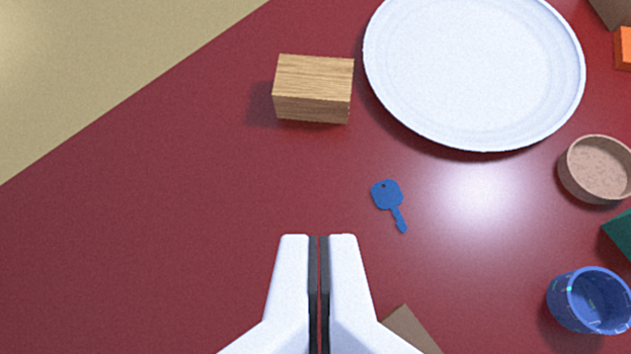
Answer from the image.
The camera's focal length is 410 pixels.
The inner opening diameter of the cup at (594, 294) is 1.7 inches.
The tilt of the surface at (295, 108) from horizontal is 90°.
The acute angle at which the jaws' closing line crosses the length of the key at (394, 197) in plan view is 70°.
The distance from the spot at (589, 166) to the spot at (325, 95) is 10.2 inches.
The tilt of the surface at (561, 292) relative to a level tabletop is 89°.
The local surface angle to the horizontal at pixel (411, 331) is 0°.
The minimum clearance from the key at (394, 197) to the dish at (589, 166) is 5.9 inches.
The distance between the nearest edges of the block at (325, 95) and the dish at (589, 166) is 8.0 inches.
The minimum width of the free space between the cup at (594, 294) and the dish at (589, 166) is 2.6 inches.
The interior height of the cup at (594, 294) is 1.3 inches.
